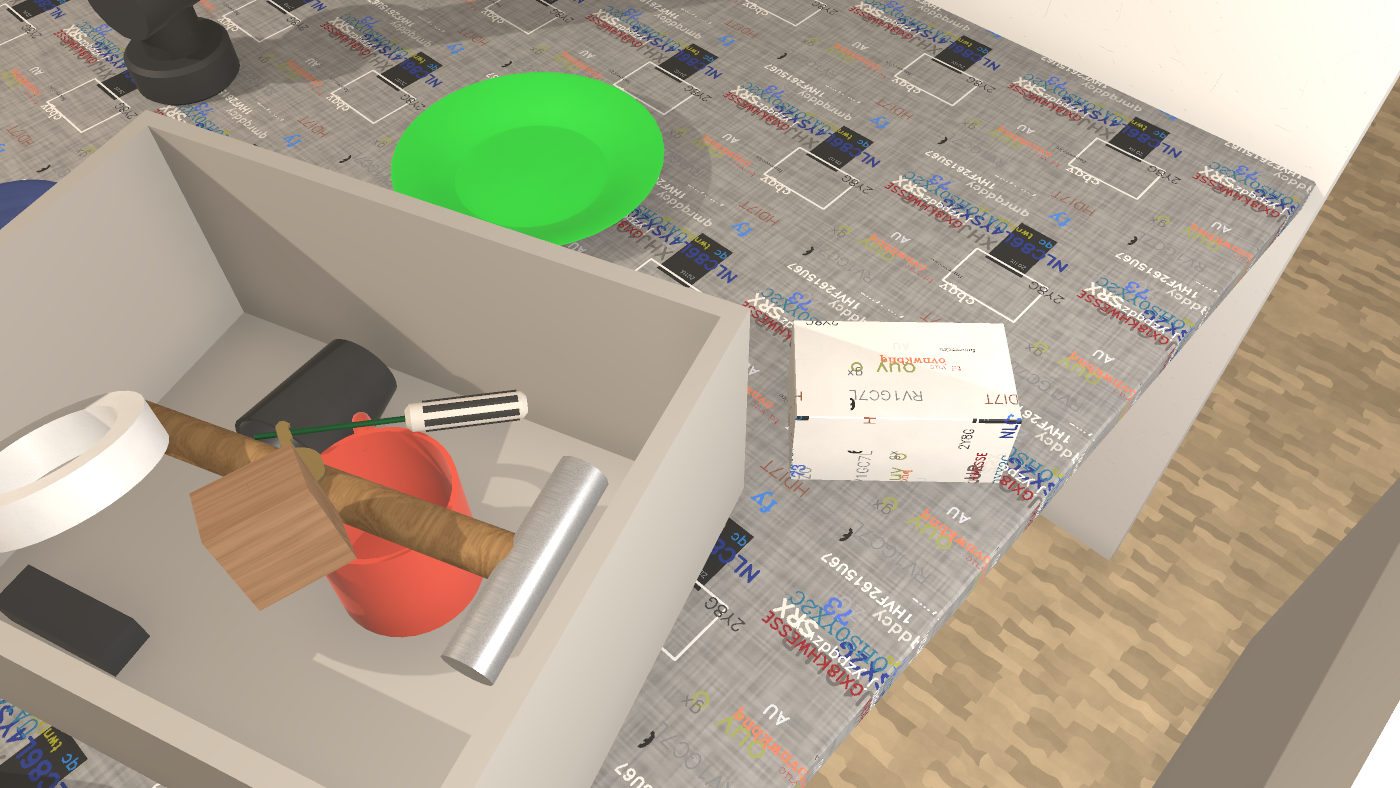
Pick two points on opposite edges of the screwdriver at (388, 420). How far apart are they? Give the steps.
Actual span ≈ 12.8 cm
Opposite edges: (291, 432), (526, 404)
Apparent span = sqrt((526 - 291)^2 + (432 - 404)^2) = 237 px
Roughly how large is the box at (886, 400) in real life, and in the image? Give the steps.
Actual span ≈ 13.6 cm
Opposite edges: (788, 399), (1018, 403)
Apparent span = sqrt((1018 - 788)^2 + (403 - 399)^2) = 230 px
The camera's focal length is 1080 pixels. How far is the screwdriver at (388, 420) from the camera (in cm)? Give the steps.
Depth = focal length * actual span / apparent span = 1080 * 12.8 / 237 = 58.3 cm
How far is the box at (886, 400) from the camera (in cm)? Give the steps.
Depth = focal length * actual span / apparent span = 1080 * 13.6 / 230 = 63.9 cm
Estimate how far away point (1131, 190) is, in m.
0.85
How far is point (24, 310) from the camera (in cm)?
61.0
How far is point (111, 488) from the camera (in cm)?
53.0
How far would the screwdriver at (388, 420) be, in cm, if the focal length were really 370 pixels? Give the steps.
Depth = focal length * actual span / apparent span = 370 * 12.8 / 237 = 20.0 cm
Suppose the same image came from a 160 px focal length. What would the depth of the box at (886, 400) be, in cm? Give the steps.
Depth = focal length * actual span / apparent span = 160 * 13.6 / 230 = 9.5 cm
